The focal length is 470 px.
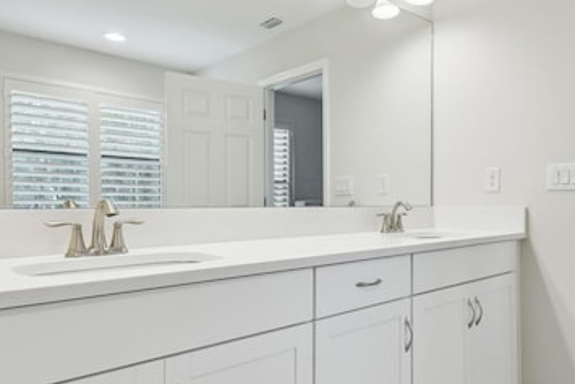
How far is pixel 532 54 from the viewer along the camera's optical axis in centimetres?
203

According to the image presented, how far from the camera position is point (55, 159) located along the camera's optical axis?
4.81 feet

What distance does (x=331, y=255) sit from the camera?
1284 mm

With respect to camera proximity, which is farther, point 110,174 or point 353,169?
point 353,169

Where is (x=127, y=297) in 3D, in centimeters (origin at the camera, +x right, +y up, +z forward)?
(-31, -21, 97)

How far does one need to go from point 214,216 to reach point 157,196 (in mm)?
218

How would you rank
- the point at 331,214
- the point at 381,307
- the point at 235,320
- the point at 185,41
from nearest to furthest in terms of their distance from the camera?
the point at 235,320
the point at 381,307
the point at 185,41
the point at 331,214

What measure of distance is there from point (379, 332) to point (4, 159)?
115 cm

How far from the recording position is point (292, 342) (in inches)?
47.1

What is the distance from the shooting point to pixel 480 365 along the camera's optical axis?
174 cm

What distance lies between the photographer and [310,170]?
2068mm

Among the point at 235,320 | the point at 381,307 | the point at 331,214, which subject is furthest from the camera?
the point at 331,214

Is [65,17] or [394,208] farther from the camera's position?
[394,208]

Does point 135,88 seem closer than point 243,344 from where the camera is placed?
No

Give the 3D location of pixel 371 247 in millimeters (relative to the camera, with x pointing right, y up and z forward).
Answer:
(269, -174, 1435)

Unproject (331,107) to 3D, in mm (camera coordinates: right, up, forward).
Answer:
(212, 382, 2158)

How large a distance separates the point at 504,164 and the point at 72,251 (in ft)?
5.90

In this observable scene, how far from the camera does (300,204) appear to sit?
2021 millimetres

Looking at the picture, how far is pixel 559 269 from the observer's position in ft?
6.23

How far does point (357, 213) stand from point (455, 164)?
600mm

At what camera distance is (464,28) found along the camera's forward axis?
2325 mm

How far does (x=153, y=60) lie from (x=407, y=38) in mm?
1379

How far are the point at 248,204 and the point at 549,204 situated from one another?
1.31 metres
